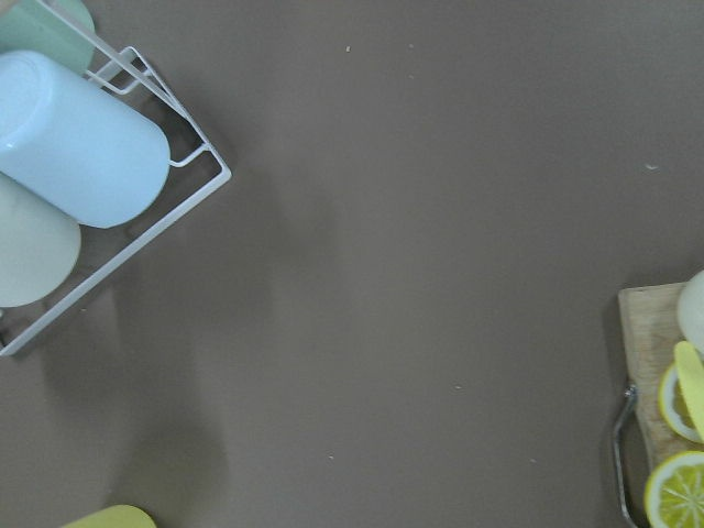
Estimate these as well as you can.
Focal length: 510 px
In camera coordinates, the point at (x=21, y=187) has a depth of 10.6 in.
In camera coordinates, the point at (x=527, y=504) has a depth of 13.4 in.
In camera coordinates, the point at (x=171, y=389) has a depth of 14.9 in.
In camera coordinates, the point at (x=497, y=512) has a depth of 13.5 in.
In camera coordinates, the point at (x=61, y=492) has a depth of 15.0 in.
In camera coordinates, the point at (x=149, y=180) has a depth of 11.6 in.
